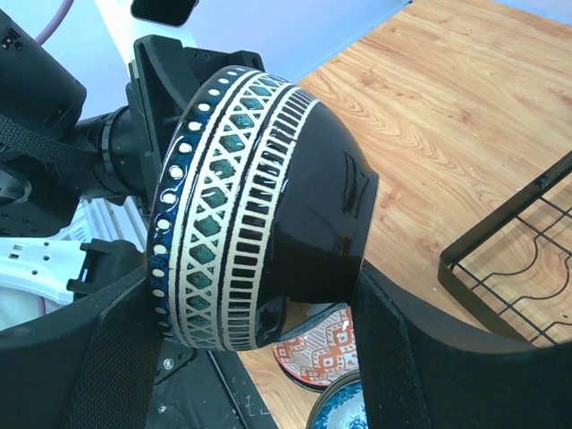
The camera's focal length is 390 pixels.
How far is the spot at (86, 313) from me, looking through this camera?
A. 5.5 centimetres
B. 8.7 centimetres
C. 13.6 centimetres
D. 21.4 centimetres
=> B.
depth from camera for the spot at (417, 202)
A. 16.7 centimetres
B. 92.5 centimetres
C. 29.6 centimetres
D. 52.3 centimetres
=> D.
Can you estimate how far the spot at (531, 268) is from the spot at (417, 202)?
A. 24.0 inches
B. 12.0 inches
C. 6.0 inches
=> C.
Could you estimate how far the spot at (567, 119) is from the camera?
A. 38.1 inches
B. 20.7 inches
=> B.
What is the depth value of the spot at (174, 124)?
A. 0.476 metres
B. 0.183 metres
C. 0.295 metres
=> B.
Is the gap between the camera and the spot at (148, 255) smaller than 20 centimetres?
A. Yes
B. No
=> A.
